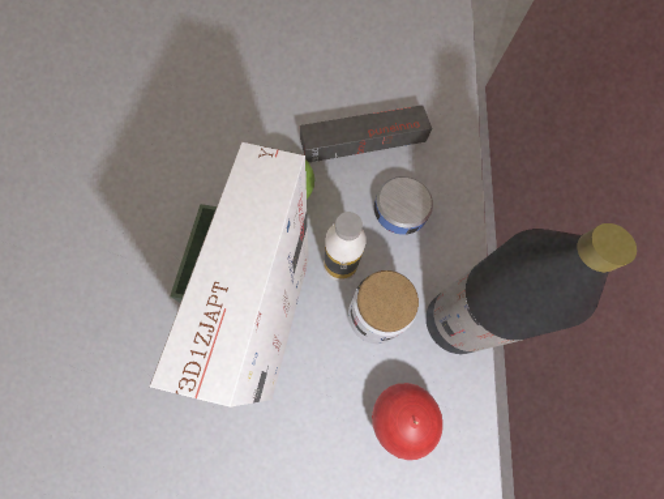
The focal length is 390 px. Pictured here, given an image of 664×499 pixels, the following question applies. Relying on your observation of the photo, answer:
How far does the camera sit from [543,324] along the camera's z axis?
0.321 meters

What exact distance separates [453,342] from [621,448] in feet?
1.754

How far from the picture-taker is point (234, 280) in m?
0.279

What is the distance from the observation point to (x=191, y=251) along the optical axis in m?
0.518

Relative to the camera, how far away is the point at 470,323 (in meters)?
0.415

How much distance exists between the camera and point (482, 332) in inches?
16.06

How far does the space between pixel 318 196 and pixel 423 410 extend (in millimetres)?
333

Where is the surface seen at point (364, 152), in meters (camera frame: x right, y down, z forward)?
(0.053, -0.162, 0.639)

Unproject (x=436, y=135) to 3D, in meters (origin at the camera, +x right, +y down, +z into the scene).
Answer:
(0.177, -0.196, 0.660)

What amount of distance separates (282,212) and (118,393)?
1.230 ft

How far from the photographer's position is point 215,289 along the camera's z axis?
0.277 metres

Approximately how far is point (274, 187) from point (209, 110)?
431 mm

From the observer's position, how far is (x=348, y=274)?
0.542m

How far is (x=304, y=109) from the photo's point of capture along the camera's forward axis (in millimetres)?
666

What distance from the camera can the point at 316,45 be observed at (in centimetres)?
71.7

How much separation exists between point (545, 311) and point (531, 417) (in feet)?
3.035

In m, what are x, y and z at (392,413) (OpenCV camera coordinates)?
(0.066, 0.181, 0.447)

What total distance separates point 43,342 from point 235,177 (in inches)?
16.18
